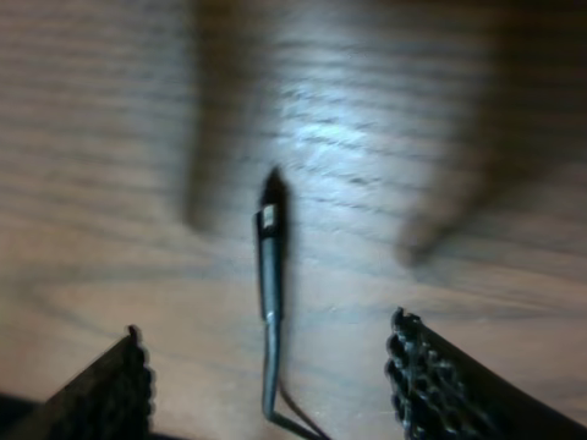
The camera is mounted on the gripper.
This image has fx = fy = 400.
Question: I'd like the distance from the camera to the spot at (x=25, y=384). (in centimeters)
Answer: 23.2 centimeters.

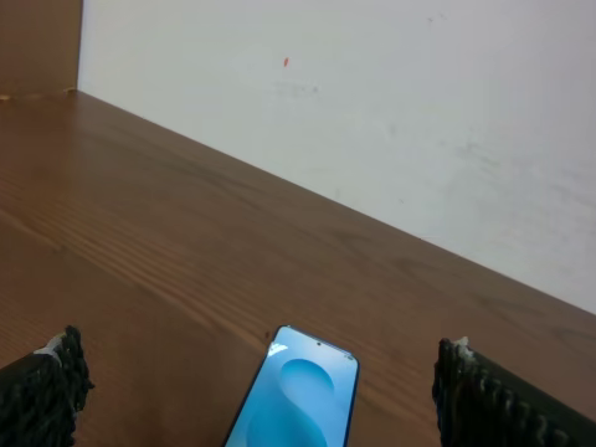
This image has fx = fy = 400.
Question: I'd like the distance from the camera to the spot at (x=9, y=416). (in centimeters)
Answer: 6.5 centimeters.

